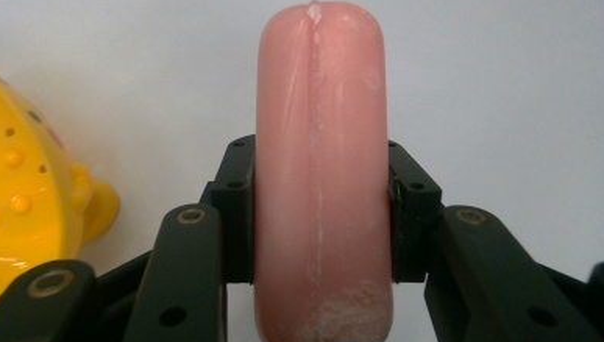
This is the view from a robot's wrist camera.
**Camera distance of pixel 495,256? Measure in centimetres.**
6.4 centimetres.

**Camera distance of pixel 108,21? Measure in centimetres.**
18.5 centimetres.

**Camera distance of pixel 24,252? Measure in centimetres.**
13.8 centimetres.

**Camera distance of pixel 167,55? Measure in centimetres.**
18.4 centimetres.

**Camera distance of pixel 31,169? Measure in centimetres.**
14.2 centimetres.

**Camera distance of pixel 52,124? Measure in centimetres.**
17.1 centimetres.

